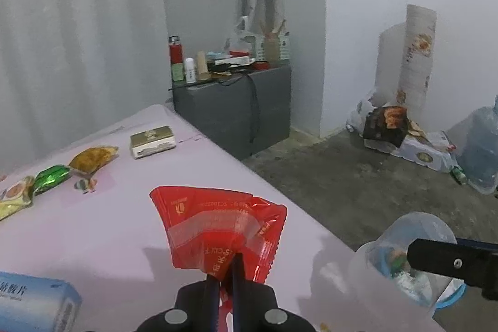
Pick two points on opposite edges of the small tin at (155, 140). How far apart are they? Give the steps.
True span ≈ 7.8 cm
Edge pixels: (130, 148), (174, 135)
Apparent span = sqrt((174 - 130)^2 + (148 - 135)^2) = 46 px
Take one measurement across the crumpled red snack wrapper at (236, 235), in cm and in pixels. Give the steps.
True span ≈ 5.4 cm
Edge pixels: (163, 225), (279, 242)
Apparent span = sqrt((279 - 163)^2 + (242 - 225)^2) = 117 px
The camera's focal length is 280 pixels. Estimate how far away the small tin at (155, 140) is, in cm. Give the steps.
Distance = focal length * true span / apparent span = 280 * 7.8 / 46 = 47.5 cm
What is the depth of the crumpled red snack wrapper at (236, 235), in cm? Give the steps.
Distance = focal length * true span / apparent span = 280 * 5.4 / 117 = 12.9 cm
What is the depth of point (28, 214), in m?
0.371
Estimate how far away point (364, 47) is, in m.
1.319
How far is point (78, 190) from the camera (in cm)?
41.3
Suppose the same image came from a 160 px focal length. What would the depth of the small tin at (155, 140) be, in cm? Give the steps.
Distance = focal length * true span / apparent span = 160 * 7.8 / 46 = 27.1 cm
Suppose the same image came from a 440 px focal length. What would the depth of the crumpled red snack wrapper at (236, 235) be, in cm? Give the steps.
Distance = focal length * true span / apparent span = 440 * 5.4 / 117 = 20.3 cm
